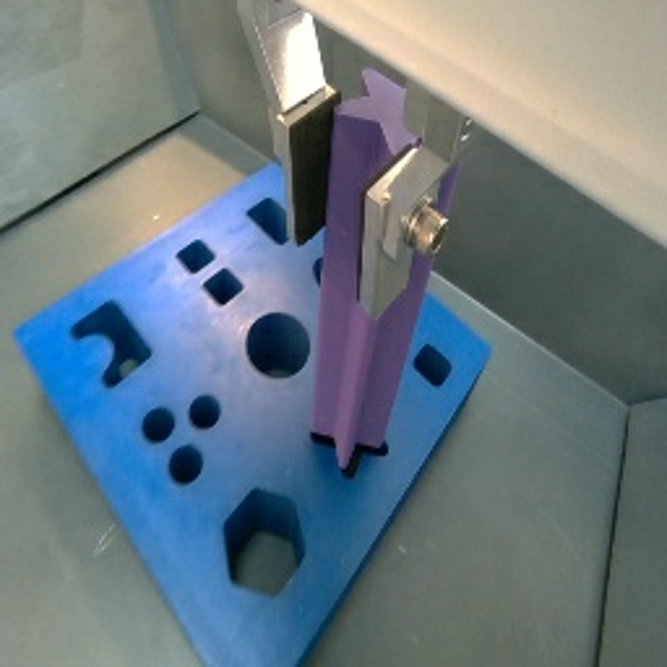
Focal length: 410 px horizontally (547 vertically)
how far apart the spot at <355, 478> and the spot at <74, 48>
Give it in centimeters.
Somewhere around 43.0cm.
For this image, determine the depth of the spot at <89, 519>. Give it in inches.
Close to 9.9in.
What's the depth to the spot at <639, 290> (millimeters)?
Maybe 308mm.
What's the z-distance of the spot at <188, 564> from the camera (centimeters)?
It's roughly 19.9cm from the lens.
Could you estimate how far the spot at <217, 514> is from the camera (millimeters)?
Somewhere near 213mm.
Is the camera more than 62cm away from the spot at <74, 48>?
nope
